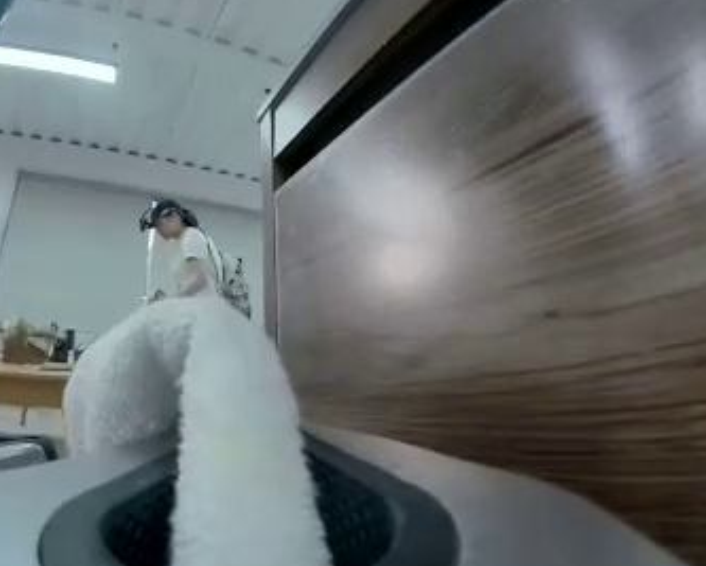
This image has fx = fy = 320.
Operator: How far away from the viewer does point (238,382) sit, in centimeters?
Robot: It's roughly 7.0 centimeters from the lens.
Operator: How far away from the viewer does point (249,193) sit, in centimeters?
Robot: It's roughly 424.3 centimeters from the lens.
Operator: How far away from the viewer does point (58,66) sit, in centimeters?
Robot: It's roughly 138.4 centimeters from the lens.
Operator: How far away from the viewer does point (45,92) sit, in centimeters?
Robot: It's roughly 180.8 centimeters from the lens.
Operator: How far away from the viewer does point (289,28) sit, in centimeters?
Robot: It's roughly 206.1 centimeters from the lens.
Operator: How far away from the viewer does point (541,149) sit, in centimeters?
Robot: It's roughly 10.5 centimeters from the lens.
